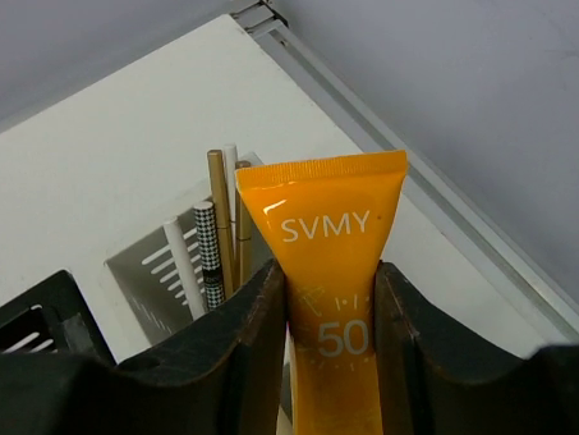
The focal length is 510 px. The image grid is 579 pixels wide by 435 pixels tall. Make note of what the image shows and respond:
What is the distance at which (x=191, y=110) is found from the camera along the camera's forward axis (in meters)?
0.458

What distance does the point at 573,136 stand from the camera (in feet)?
0.945

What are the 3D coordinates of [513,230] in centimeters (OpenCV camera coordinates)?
(17.9, 1.1, 39.0)

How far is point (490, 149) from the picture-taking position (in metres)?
0.366

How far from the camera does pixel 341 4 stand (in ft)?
1.426

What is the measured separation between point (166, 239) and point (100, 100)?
27.5cm

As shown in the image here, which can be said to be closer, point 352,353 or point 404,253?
point 352,353

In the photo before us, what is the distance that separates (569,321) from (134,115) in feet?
1.300

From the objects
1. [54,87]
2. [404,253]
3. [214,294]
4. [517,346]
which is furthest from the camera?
[54,87]

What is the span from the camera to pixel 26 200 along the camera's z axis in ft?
1.427

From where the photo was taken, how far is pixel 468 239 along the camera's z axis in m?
0.386

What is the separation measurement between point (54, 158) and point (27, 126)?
5.2cm

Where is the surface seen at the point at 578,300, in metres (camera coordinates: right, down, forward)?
(0.216, 0.062, 0.361)

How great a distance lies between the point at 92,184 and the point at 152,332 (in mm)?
236

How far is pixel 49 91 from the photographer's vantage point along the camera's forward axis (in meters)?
0.506

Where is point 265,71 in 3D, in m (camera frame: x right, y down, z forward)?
(-0.022, -0.137, 0.470)

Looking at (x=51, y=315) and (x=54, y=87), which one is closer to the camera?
(x=51, y=315)

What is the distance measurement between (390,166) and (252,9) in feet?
1.519

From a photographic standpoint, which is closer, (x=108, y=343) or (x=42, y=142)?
(x=108, y=343)

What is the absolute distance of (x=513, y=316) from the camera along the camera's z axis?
33.2 cm

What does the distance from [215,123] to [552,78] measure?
0.276 metres

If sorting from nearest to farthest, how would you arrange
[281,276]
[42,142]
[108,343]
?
[281,276]
[108,343]
[42,142]

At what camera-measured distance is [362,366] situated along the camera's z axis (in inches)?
5.52
